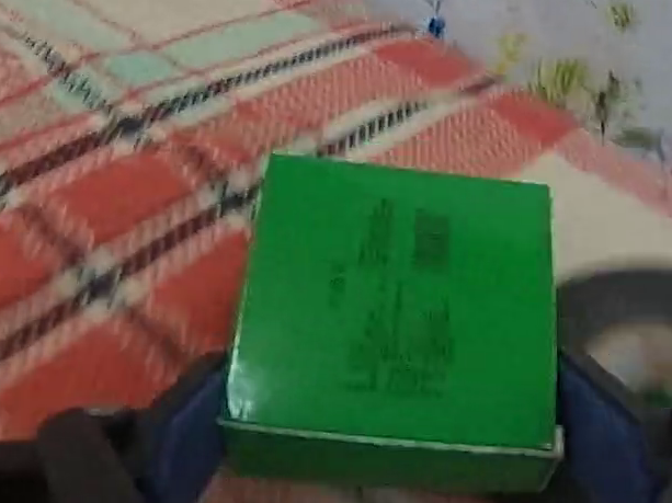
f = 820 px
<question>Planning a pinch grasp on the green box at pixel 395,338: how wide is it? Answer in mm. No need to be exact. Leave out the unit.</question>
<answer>51</answer>
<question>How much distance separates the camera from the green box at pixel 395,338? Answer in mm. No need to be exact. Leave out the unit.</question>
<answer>128</answer>
